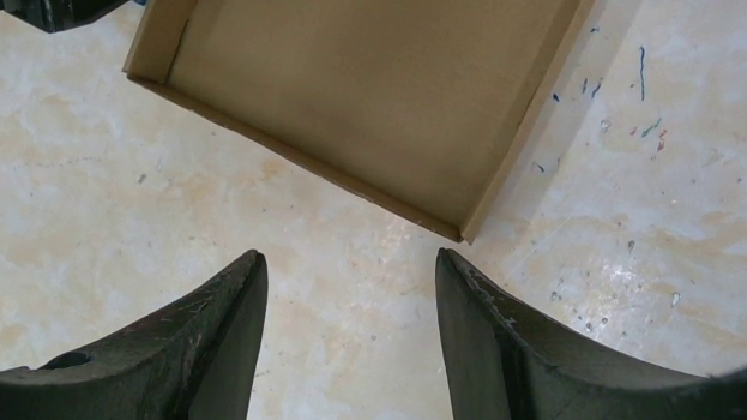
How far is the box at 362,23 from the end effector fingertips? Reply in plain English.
About 16.2 centimeters from the box at 362,23.
